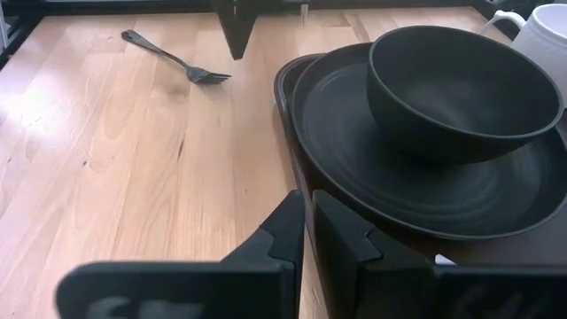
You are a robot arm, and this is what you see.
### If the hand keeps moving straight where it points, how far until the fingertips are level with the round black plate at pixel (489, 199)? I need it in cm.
I'd say 12.2 cm.

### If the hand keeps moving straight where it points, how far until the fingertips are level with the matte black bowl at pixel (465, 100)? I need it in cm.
I'd say 18.5 cm.

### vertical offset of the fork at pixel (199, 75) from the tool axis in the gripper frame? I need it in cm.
For the arm to point straight at the fork at pixel (199, 75), its up/down shift in the gripper frame is 2.7 cm up.

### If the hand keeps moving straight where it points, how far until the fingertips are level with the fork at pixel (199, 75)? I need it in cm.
I'd say 27.3 cm.

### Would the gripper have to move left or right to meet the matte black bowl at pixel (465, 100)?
right

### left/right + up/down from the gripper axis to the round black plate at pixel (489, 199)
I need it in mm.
It's 166 mm to the right and 63 mm down.

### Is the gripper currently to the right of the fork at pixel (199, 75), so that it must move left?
Yep.

